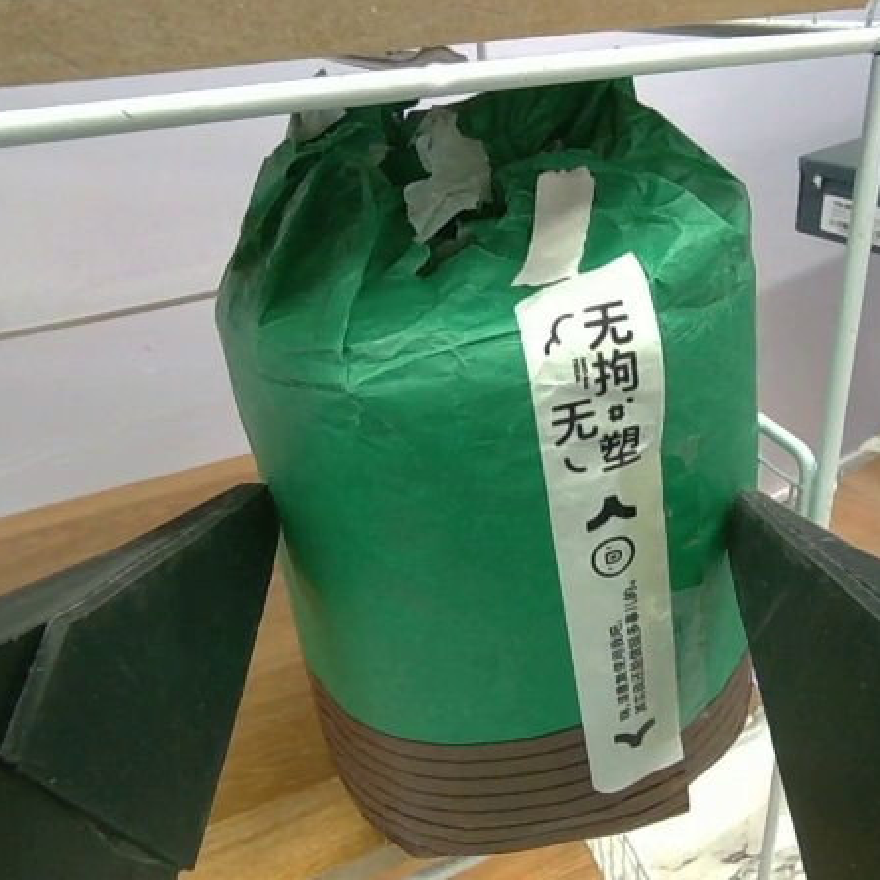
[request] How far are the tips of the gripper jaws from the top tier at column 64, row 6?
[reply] 0.102 m.
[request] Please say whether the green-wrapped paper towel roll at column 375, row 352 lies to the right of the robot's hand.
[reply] No.
